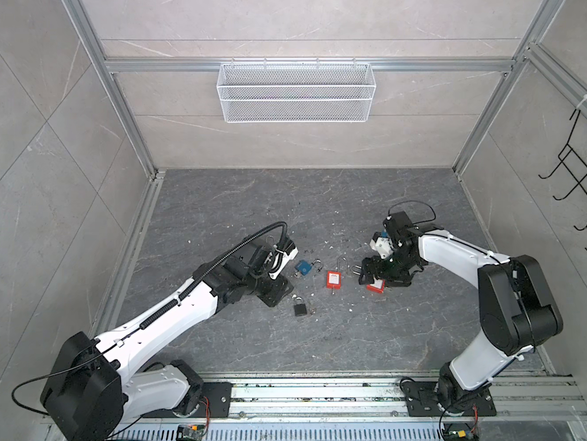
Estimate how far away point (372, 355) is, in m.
0.82
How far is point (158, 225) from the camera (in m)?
1.07
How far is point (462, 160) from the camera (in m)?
1.23
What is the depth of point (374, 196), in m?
1.15
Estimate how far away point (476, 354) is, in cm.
58.3
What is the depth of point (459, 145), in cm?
119.9
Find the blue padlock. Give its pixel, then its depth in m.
(304, 266), 0.971 m
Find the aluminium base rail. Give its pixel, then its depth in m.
(354, 409), 0.745 m
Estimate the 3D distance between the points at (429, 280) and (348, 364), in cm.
34.6
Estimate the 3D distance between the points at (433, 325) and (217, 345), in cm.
57.8
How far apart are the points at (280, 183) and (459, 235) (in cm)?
62.5
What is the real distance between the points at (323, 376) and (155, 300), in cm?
50.2
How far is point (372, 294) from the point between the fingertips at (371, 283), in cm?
3.4
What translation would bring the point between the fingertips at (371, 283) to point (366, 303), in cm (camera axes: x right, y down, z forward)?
-1.6, 5.3, -1.0
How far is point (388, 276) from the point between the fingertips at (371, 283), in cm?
10.4
